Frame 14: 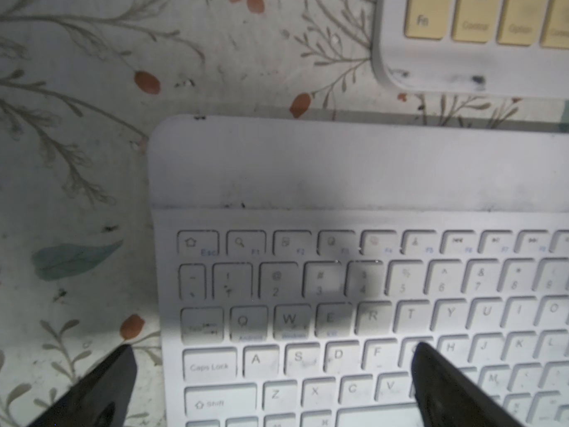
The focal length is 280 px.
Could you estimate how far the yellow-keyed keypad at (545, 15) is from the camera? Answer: 9.5 cm
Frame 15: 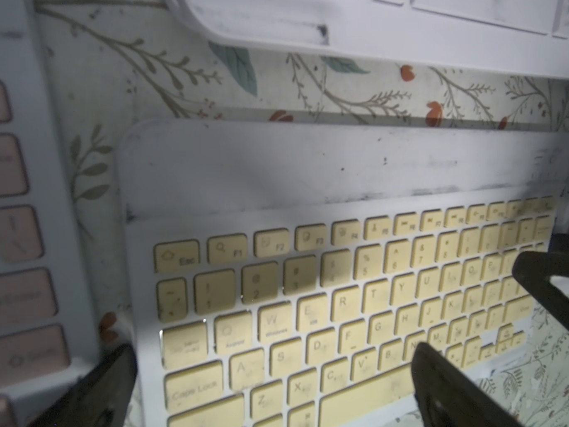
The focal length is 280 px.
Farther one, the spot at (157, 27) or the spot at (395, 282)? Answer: the spot at (395, 282)
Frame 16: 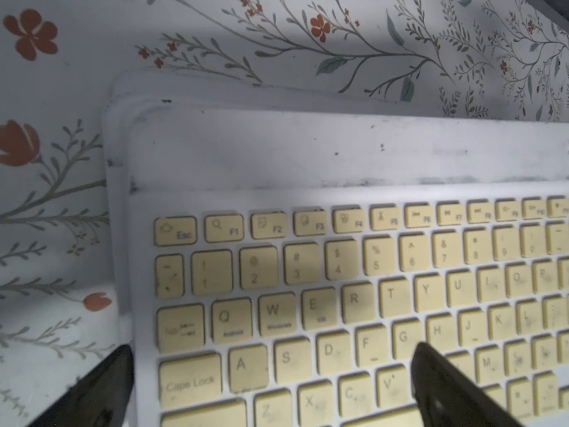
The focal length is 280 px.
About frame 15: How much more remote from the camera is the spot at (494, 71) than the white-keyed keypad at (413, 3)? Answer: 2.6 cm
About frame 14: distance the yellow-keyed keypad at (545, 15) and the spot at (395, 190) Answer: 7.4 cm
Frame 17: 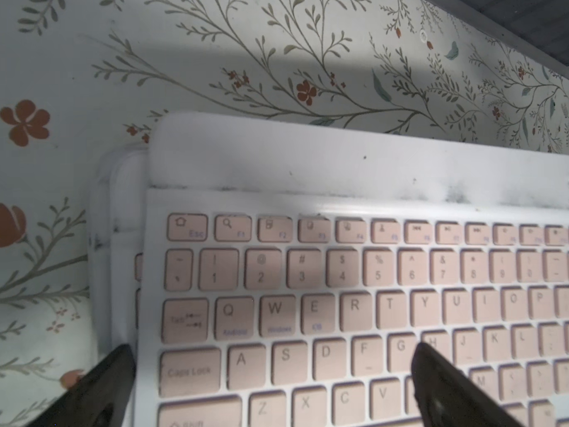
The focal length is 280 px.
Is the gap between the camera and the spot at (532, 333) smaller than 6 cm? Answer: no
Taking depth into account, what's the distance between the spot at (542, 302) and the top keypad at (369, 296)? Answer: 9.1 cm
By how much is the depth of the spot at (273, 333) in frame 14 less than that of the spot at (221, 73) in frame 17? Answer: 4.4 cm
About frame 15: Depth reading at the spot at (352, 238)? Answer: 11.9 cm
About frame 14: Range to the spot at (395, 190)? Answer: 10.1 cm
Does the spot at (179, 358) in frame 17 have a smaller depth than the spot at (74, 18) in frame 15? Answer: no
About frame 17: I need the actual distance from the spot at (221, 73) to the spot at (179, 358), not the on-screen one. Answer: 13.2 cm
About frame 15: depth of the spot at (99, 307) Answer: 8.8 cm
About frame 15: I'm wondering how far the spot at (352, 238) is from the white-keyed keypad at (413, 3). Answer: 8.1 cm
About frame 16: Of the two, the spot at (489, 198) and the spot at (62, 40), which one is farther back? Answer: the spot at (489, 198)
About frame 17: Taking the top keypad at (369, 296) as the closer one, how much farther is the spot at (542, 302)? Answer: 2.2 cm
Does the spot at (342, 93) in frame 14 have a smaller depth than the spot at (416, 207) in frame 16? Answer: yes
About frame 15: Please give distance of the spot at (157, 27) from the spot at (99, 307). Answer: 8.3 cm
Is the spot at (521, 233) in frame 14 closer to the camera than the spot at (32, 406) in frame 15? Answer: no
